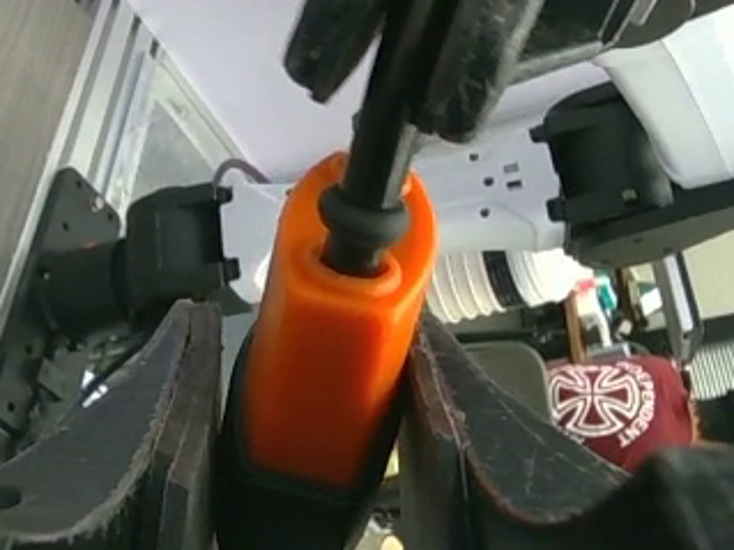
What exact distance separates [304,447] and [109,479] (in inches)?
1.83

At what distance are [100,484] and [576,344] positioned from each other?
3.220m

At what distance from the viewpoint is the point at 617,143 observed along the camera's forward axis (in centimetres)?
41.9

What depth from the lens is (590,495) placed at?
73 millimetres

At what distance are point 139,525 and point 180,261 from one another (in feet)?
1.603

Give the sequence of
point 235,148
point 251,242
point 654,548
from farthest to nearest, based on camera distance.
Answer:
point 235,148, point 251,242, point 654,548

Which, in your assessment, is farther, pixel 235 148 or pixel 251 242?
pixel 235 148

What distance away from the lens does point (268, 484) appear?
0.120 meters

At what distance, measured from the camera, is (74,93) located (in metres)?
0.684

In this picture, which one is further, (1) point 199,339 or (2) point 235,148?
(2) point 235,148

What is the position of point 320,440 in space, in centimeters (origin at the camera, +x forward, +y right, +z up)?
(11.9, -0.6, -2.1)

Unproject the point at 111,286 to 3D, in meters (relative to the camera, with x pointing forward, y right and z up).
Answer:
(0.559, -0.159, -0.007)

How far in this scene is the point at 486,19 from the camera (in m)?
0.087

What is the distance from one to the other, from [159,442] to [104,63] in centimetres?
70.4

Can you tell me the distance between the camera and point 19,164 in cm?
60.4

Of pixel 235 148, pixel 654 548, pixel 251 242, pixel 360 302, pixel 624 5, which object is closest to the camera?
pixel 654 548

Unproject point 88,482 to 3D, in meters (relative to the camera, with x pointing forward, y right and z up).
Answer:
(0.074, -0.023, -0.017)

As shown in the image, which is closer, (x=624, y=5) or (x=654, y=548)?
(x=654, y=548)

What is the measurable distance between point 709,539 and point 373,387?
0.081 m

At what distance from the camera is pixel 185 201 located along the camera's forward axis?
21.35 inches

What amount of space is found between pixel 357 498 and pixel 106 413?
0.137ft

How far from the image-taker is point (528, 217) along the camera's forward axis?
0.460m

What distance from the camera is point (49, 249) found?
0.602 metres
